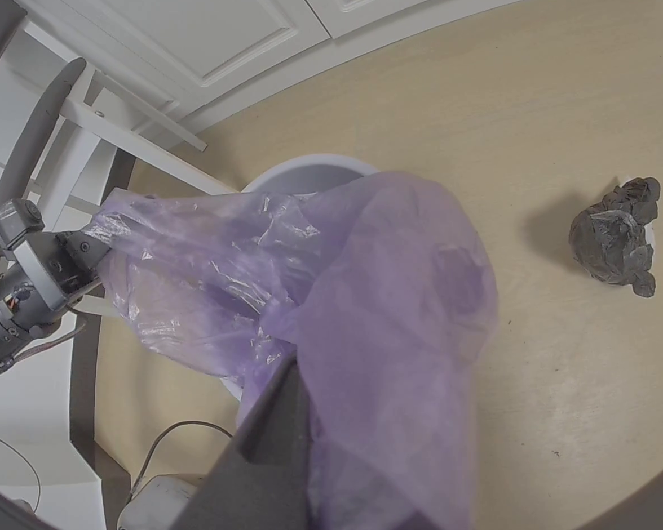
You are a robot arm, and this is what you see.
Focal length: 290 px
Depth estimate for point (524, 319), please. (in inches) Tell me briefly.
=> Relative to the camera, point (524, 319) sits at a depth of 13.7 in.
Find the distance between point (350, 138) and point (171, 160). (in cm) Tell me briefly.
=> Measured point to point, point (350, 138) and point (171, 160) are 33.2 cm apart.
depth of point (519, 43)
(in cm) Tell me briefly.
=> Looking through the camera, point (519, 43) is about 38.5 cm away.
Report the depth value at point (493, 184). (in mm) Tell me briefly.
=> From where the picture was taken, point (493, 184) is about 392 mm away.
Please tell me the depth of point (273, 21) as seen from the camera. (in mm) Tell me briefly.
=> Point (273, 21) has a depth from the camera of 446 mm.
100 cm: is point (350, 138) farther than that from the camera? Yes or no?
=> no
